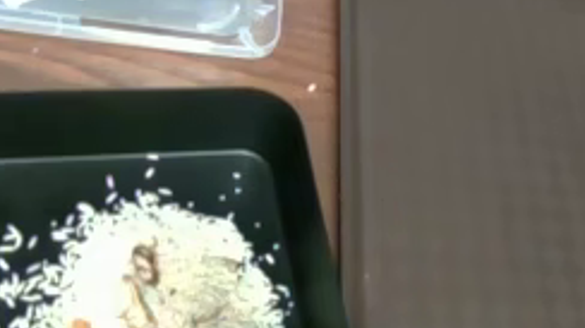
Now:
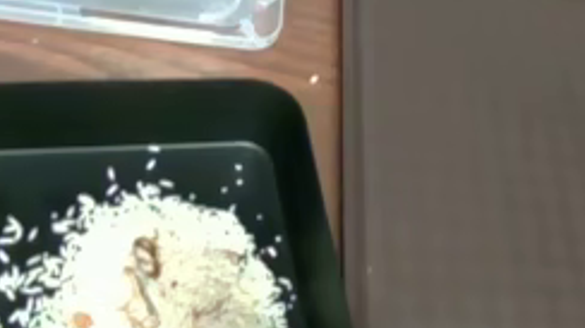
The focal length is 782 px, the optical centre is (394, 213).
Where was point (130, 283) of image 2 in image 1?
[129, 291]
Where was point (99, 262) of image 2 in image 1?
[98, 269]
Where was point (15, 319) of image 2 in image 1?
[15, 327]
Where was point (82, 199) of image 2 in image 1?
[81, 208]
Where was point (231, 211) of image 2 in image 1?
[229, 219]
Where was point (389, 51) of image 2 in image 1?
[386, 60]
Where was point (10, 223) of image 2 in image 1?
[10, 232]
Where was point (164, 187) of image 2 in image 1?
[162, 196]
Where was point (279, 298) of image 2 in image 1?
[277, 305]
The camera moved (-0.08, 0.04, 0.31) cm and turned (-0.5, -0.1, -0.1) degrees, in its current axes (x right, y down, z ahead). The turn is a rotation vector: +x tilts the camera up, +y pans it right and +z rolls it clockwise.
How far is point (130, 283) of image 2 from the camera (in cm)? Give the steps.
Same point in image 1: (129, 291)
Lens distortion: small
Corrected for the turn = (129, 291) rotated by (0.5, 0.1, 0.1) degrees = (131, 284)
Shift in x = 131 - 130 = 1 px, too small to triangulate
Depth by eye ≈ 35.6 cm
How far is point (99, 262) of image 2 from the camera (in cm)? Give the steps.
Same point in image 1: (98, 269)
Lens distortion: small
Corrected for the turn = (98, 269) rotated by (0.5, 0.1, 0.1) degrees = (100, 262)
Shift in x = 100 - 99 = 1 px, too small to triangulate
Depth by eye ≈ 35.9 cm
